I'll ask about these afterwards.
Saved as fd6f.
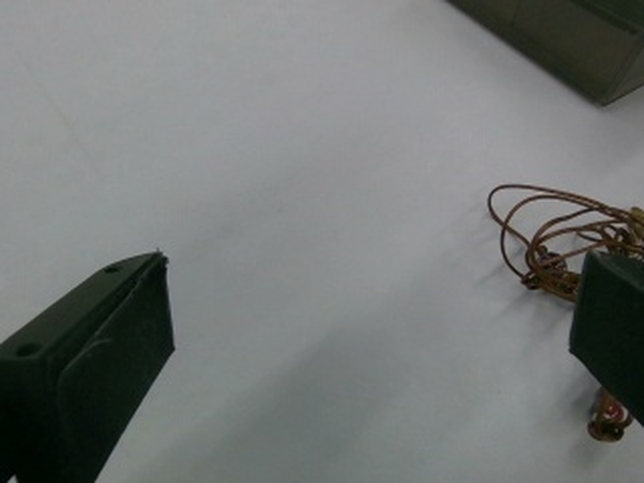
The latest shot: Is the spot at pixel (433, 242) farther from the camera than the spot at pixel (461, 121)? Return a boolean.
False
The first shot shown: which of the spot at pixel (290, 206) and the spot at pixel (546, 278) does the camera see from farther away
The spot at pixel (290, 206)
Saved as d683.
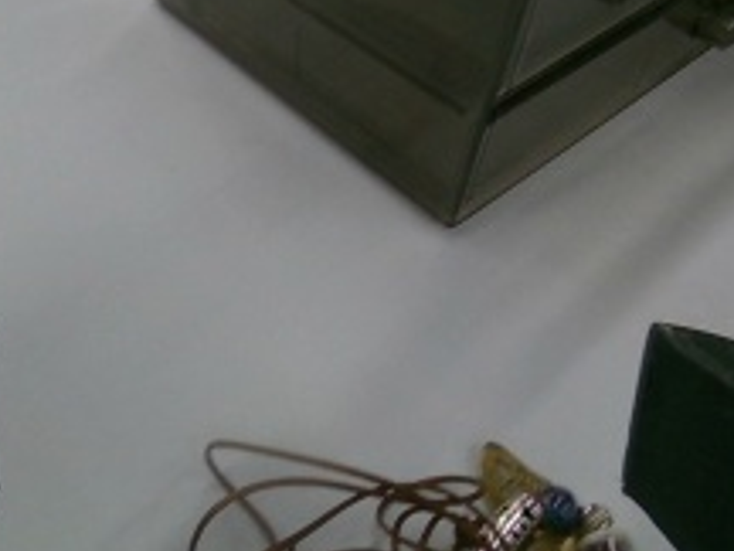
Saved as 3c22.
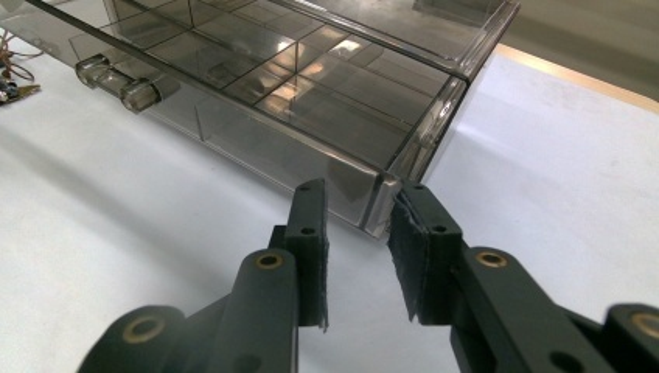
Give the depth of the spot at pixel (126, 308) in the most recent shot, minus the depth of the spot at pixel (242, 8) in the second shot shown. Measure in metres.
-0.056 meters
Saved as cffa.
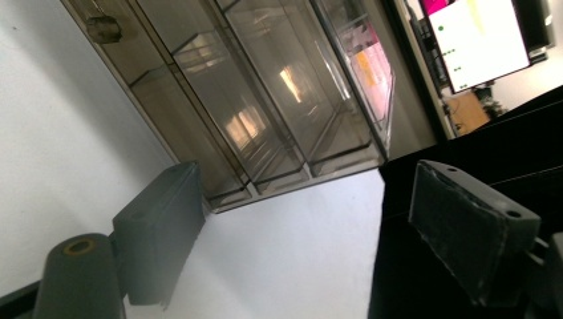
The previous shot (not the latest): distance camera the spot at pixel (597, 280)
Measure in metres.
Around 0.199 meters
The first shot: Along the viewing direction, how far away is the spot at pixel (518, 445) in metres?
Around 0.131 meters
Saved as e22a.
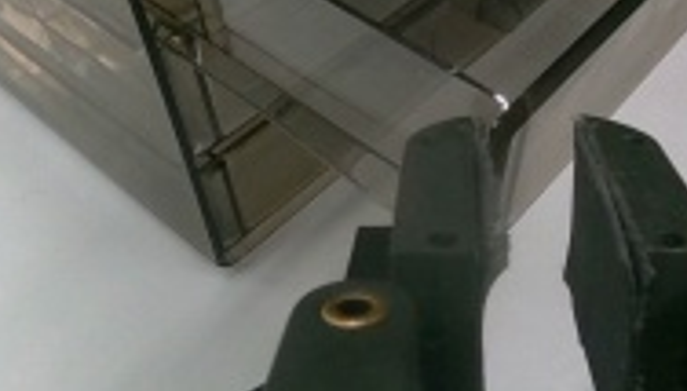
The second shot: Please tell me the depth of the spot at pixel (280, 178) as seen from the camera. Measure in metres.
Around 0.202 meters
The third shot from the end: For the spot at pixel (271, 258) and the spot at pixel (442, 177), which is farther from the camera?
The spot at pixel (442, 177)
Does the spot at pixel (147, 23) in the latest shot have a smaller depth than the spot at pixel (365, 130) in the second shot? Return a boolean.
True
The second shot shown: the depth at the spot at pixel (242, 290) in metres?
Around 0.178 meters
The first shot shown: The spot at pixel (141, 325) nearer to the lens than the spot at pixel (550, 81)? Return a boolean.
True
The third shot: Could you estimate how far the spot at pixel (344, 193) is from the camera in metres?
Around 0.092 meters
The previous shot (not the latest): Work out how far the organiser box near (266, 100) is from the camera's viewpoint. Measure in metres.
Around 0.122 meters
